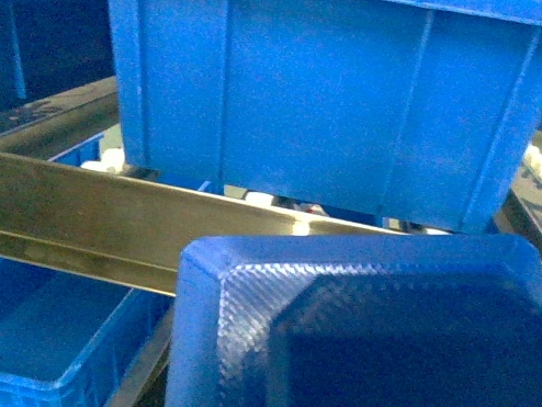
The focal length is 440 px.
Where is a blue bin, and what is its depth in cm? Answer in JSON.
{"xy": [343, 88], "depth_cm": 30.7}
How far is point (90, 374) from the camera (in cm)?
67.4
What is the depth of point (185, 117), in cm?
34.1
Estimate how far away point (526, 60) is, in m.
0.28
